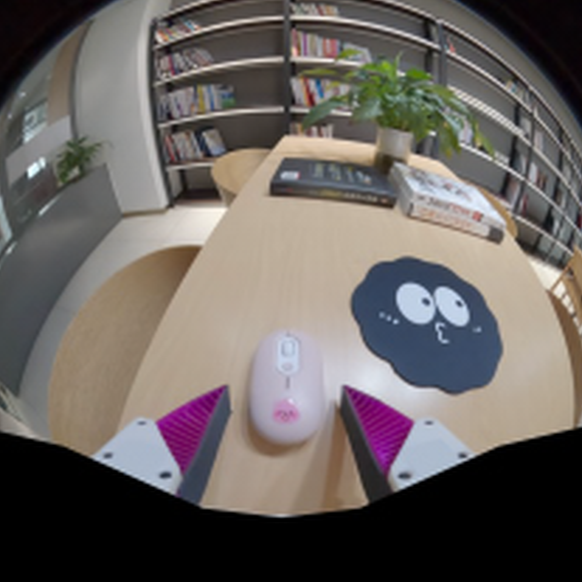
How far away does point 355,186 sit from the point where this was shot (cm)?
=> 43 cm.
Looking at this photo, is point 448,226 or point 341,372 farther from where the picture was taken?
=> Point 448,226.
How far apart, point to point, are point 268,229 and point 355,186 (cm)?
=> 20 cm.
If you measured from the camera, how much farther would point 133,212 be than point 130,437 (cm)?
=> 196 cm.
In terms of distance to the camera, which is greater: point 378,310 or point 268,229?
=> Point 268,229.
